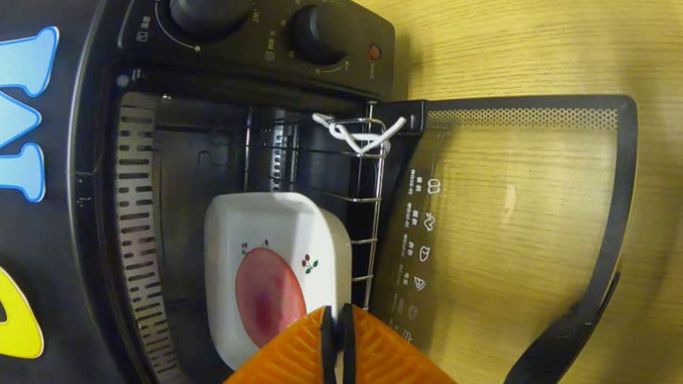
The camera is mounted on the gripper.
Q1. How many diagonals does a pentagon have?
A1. A pentagon has five diagonals.

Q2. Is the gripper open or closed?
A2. Closed, or nearly so.

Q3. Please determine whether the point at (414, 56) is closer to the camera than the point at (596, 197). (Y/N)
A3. N.

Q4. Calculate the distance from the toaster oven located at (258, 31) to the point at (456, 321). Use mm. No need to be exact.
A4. 212

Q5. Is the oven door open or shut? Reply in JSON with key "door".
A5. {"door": "open"}

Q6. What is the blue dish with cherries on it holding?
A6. The dish is white; it holds a pink oval item.

